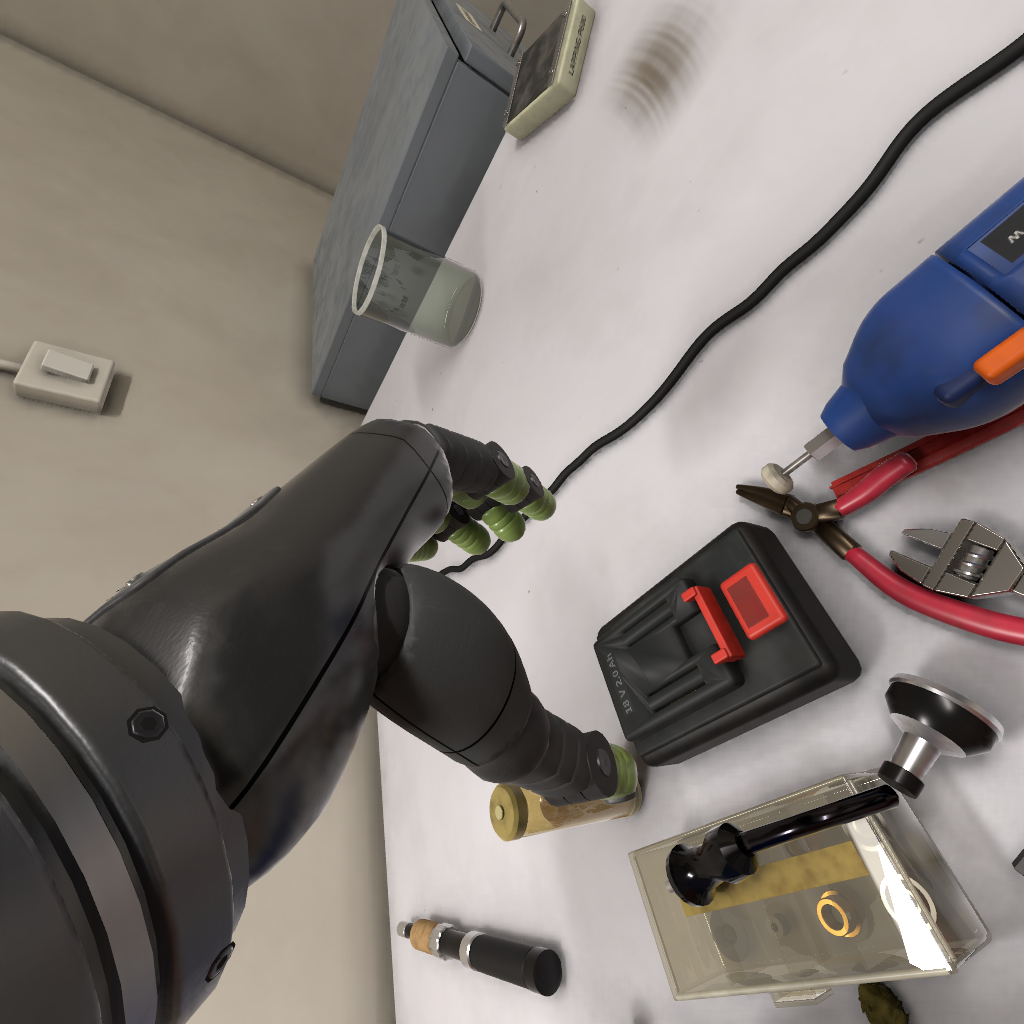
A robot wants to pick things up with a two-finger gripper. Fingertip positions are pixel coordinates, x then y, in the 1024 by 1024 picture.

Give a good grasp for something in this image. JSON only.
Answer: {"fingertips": [[478, 908], [483, 984]]}

